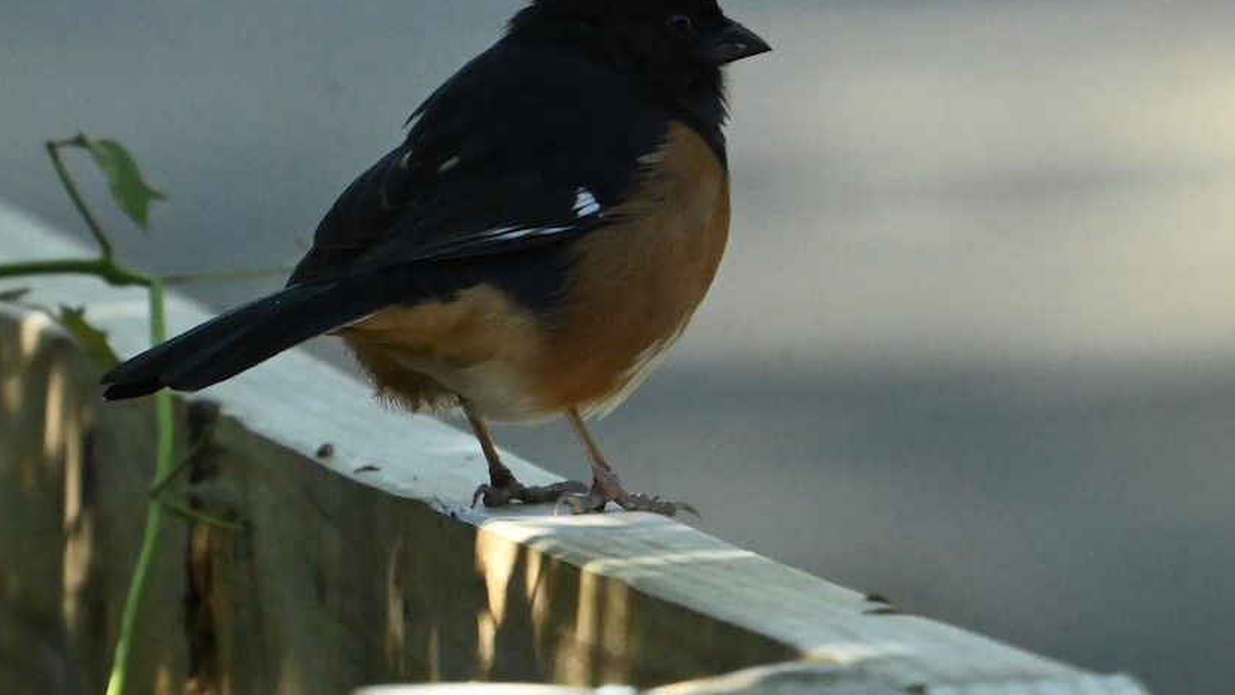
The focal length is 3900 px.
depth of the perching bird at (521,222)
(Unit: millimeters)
947 millimeters or so.

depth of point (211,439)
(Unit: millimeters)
758 millimeters or so.

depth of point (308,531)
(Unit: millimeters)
725 millimeters or so.

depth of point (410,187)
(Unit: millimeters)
941 millimeters or so.

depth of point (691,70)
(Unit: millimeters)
1058 millimeters or so.

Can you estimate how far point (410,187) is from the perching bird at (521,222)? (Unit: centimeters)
I get 2.9 centimeters.

